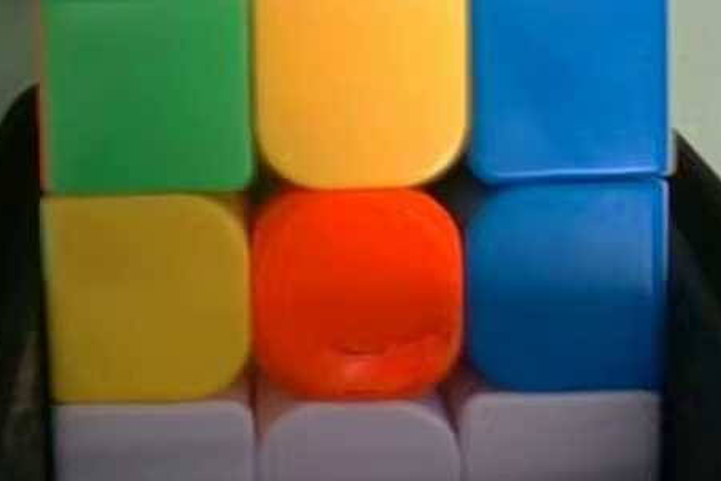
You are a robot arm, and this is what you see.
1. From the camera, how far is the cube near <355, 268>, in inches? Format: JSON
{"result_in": 3.5}
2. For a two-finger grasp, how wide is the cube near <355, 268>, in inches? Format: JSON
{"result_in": 0.7}
